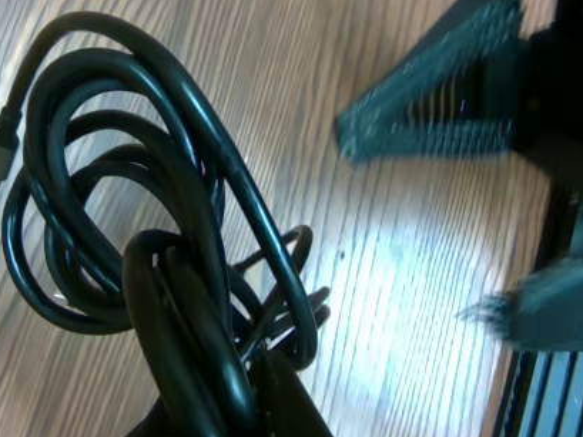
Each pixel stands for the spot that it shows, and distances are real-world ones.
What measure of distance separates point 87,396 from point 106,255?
0.574 ft

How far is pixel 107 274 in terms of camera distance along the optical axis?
0.111m

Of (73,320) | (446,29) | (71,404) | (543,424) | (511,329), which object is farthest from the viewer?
(543,424)

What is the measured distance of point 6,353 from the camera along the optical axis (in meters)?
0.232

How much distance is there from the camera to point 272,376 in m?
0.080

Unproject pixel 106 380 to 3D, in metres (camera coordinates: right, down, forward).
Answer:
(-0.103, 0.091, 0.250)

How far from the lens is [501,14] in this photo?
16.3 centimetres

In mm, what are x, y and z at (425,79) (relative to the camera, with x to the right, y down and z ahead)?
(46, -49, 166)

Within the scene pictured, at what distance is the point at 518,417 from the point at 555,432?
1.19 inches

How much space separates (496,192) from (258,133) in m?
0.179

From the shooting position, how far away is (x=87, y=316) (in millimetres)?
116

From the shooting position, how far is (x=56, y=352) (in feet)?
0.790

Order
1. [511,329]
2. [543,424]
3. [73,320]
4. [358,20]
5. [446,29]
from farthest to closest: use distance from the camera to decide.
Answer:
1. [543,424]
2. [358,20]
3. [446,29]
4. [73,320]
5. [511,329]

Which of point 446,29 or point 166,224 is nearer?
point 446,29

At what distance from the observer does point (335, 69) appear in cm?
29.9

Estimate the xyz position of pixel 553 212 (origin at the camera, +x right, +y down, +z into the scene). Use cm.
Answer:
(19.0, -0.4, 35.7)

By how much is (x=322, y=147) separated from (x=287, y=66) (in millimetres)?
55

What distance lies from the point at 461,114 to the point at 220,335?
0.141m

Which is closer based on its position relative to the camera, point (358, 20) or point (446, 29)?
point (446, 29)

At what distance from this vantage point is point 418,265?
32.1 cm

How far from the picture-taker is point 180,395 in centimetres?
6.8

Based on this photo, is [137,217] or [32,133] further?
[137,217]

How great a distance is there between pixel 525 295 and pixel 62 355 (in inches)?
9.22
